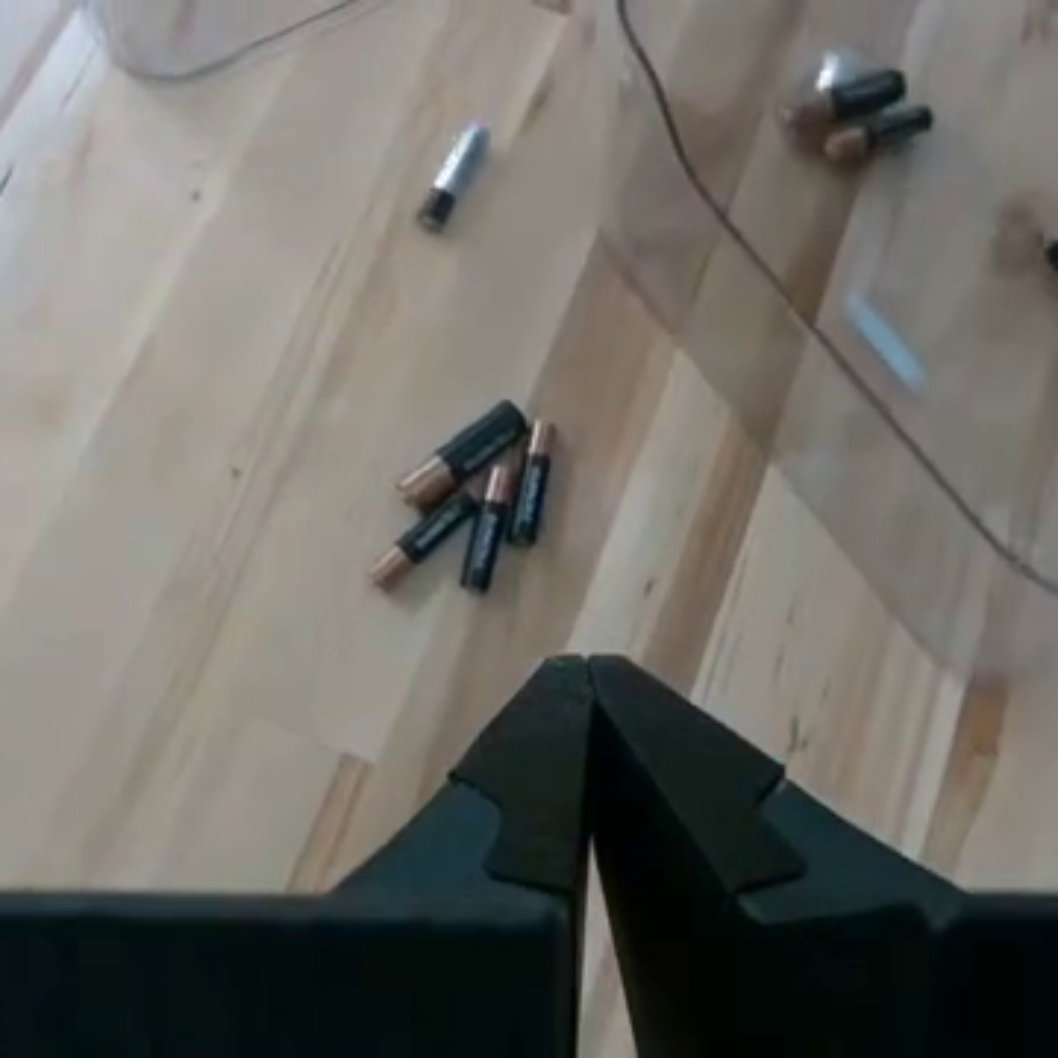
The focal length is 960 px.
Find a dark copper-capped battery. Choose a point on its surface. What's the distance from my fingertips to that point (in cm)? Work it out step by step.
Where the fingertips would meet: at (597, 705), depth: about 11.0 cm
Dark copper-capped battery: at (421, 542), depth: about 32.8 cm
Ahead = object depth - fingertip depth = 32.8 - 11.0 = 21.8 cm
Right of the fingertips: about -4.0 cm
Down from the fingertips: about -1.8 cm
Straight-line distance = sqrt(ahead^2 + right^2 + down^2) = sqrt(21.8^2 + (-4.0)^2 + (-1.8)^2) = 22.2 cm
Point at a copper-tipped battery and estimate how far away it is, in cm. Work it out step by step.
Location: (486, 439)
Edges: (405, 501), (519, 412)
Apparent size = sqrt((519 - 405)^2 + (501 - 412)^2) = 145 px
True size: about 5.1 cm
Depth = focal length * true size / apparent size = 960 * 5.1 / 145 = 33.8 cm
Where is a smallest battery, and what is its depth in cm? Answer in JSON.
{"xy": [465, 160], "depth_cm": 36.4}
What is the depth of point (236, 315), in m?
0.347
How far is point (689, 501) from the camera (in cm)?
33.9
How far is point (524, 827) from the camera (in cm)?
6.5
